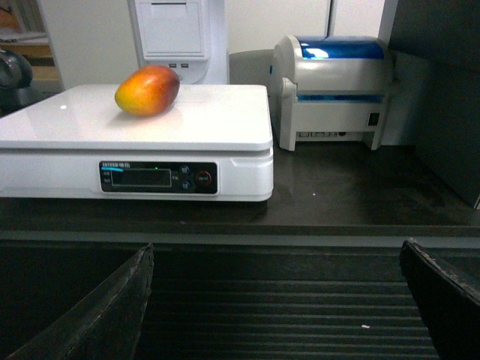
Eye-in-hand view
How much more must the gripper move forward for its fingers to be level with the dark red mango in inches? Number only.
11.8
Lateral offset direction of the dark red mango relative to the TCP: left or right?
left
